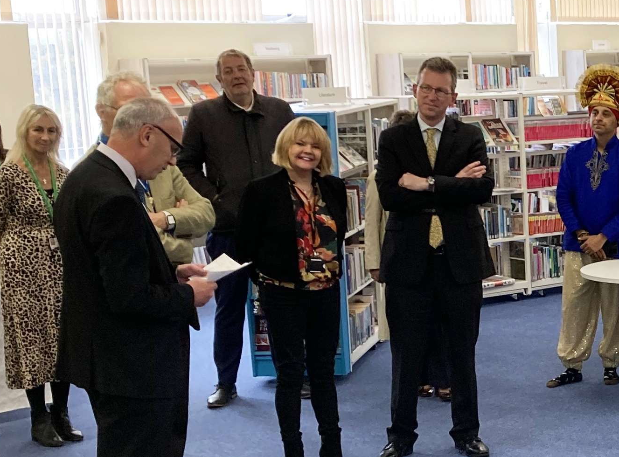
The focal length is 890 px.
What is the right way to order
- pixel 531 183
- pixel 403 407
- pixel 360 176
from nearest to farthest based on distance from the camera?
pixel 403 407
pixel 360 176
pixel 531 183

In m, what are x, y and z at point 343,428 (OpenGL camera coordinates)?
(0.17, -1.02, -4.50)

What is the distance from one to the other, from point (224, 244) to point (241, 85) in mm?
874

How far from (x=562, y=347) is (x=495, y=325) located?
5.06ft

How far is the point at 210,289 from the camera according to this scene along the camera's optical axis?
2.65m

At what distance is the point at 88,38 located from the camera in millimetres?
8459

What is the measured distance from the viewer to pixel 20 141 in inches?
167

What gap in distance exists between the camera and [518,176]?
7518 mm

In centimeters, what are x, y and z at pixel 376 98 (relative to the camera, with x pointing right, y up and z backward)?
(54, 106, -725)

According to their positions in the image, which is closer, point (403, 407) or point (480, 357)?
point (403, 407)

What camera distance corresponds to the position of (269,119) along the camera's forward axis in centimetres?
494

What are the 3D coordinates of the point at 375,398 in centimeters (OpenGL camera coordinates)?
(37, -96, -500)

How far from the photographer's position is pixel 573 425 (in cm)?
434

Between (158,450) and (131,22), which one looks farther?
(131,22)

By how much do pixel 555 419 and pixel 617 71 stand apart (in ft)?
6.21

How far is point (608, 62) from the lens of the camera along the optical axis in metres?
13.6

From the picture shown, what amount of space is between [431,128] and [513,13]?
30.0 ft

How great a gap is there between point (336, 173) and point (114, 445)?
303 cm

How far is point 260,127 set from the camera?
4905 millimetres

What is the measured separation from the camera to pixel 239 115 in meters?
4.90

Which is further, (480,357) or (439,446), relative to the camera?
(480,357)

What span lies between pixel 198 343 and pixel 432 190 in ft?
11.1

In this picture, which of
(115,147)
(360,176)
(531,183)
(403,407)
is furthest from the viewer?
(531,183)
